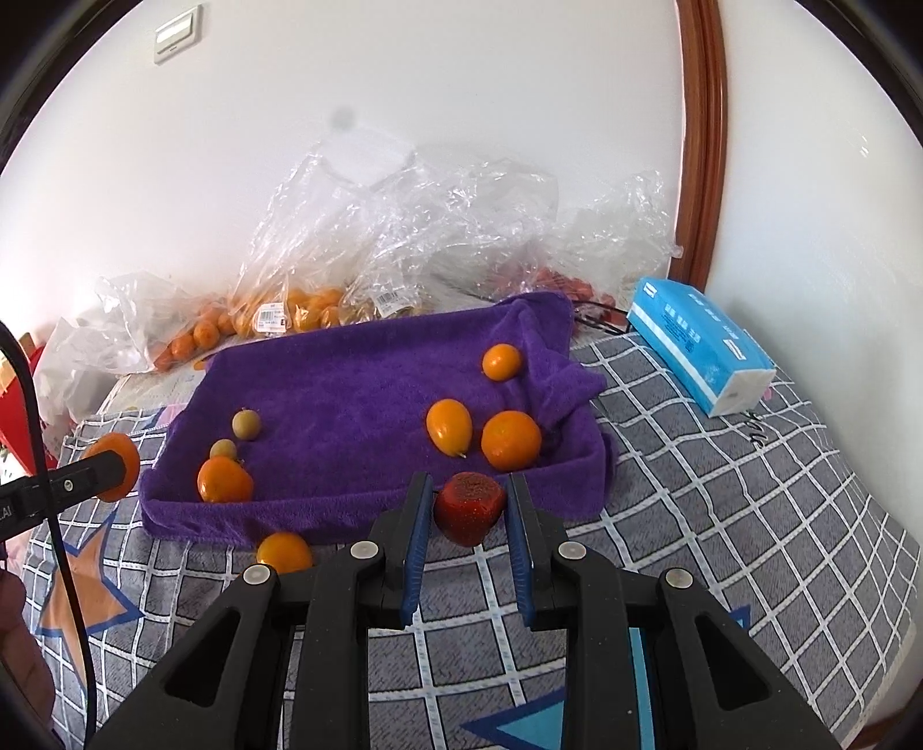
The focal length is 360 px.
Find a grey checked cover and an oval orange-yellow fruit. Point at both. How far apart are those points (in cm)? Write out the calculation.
Grey checked cover: pixel (751, 501), depth ≈ 19.4 cm
Oval orange-yellow fruit: pixel (450, 428), depth ≈ 24.2 cm
Offset across the image ≈ 23.1 cm
Depth offset = 24.2 − 19.4 = 4.8 cm
Distance = √(offset across the image² + depth offset²) = √(23.1² + 4.8²) = 23.6 cm
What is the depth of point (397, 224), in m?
0.357
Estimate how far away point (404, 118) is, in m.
0.356
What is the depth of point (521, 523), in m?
0.092
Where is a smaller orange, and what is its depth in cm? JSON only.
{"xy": [283, 550], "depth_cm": 16.9}
